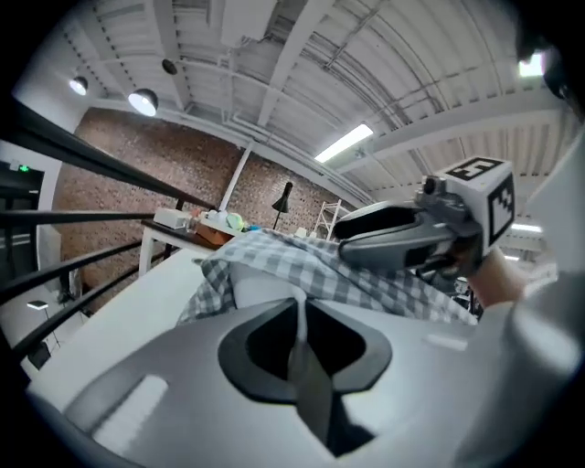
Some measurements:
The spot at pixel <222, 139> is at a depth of 244.0 cm.
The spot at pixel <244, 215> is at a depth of 276.2 cm.
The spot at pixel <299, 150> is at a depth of 257.0 cm.
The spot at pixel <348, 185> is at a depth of 330.9 cm.
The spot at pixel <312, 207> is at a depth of 334.1 cm.
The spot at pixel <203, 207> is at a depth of 242.2 cm.
